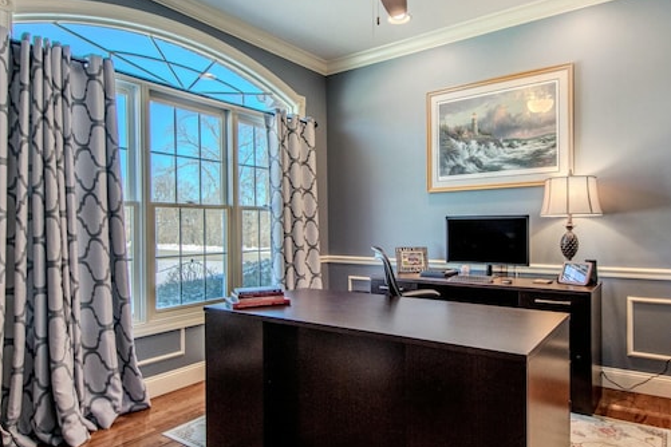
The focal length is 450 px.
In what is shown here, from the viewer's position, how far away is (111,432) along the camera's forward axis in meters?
2.70

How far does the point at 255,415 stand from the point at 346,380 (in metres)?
0.51

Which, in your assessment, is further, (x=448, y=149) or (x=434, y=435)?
(x=448, y=149)

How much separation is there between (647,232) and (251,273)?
3.16 metres

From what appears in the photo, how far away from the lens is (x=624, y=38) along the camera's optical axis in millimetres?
3144

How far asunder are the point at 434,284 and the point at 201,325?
74.0 inches

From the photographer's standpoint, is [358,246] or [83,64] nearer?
[83,64]

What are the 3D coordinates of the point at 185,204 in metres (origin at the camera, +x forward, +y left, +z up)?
(3.64, 1.19, 0.15)

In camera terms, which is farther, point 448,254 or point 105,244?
point 448,254

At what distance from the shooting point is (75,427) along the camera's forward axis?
255 centimetres

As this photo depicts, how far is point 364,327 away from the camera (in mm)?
1842

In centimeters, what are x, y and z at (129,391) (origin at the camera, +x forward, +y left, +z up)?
(302, 136, -111)

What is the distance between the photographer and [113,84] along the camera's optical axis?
9.71 feet

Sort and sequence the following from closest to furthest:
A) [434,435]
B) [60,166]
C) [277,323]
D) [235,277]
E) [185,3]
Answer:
[434,435] < [277,323] < [60,166] < [185,3] < [235,277]

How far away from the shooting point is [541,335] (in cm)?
165

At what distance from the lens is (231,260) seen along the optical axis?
3.97 meters

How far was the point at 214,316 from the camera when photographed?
2.35 meters

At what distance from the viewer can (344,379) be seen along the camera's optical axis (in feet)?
6.66

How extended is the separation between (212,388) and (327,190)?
2729 mm

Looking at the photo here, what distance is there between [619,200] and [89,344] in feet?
12.0

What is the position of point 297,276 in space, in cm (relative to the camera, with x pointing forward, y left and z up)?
(416, 34, -49)

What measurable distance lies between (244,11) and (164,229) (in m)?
1.81

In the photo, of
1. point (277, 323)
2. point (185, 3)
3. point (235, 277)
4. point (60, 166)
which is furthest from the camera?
point (235, 277)
